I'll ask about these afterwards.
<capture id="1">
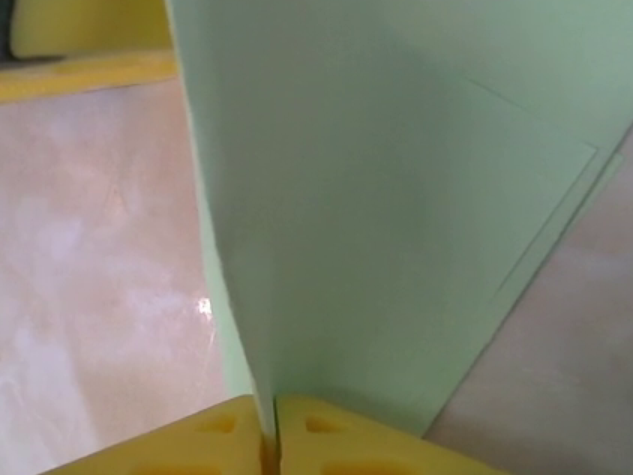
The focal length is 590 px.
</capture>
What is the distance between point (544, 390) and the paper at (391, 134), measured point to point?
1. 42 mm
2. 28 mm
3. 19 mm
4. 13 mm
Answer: 1.
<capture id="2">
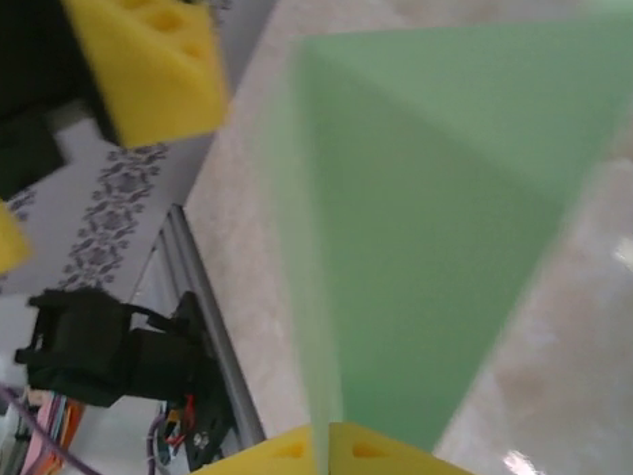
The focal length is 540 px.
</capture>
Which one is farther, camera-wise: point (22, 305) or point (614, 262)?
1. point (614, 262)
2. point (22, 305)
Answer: 2.
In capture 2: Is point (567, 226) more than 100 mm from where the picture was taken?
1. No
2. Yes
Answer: 2.
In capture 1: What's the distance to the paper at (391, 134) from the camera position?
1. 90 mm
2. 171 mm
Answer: 1.
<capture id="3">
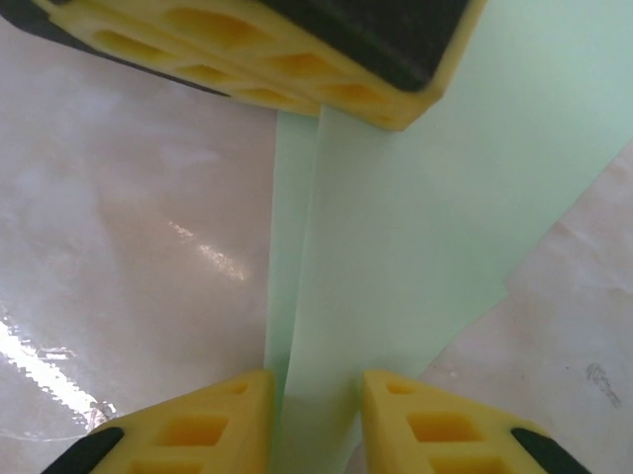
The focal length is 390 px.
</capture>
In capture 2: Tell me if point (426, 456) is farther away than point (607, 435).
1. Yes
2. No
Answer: 2.
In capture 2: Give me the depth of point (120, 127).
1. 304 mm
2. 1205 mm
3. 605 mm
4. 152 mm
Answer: 4.
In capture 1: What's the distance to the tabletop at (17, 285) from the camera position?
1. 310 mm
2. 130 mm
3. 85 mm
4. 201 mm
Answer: 2.
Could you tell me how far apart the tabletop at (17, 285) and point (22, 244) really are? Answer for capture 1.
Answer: 9 mm
